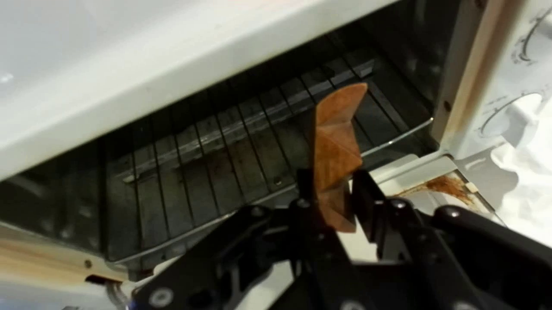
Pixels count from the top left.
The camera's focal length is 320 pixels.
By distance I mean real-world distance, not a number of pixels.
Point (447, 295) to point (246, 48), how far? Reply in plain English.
It's about 0.091 metres.
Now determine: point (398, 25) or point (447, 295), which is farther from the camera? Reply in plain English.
I'd go with point (398, 25).
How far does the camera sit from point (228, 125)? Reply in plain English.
I'd say 0.277 metres.
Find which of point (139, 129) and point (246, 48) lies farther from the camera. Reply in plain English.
Point (139, 129) is further.
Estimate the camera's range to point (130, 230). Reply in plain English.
The depth is 0.245 metres.
